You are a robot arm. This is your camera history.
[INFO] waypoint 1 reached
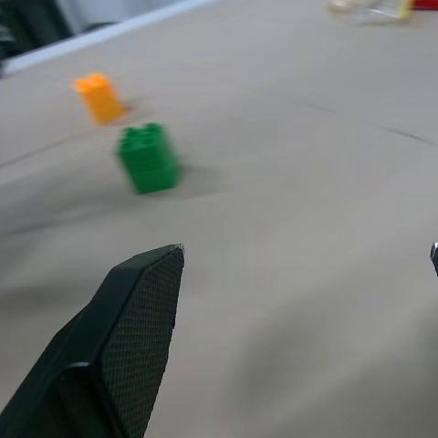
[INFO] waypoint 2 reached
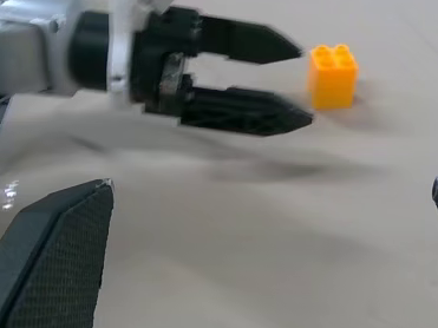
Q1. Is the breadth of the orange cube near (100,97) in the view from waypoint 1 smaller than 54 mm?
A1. yes

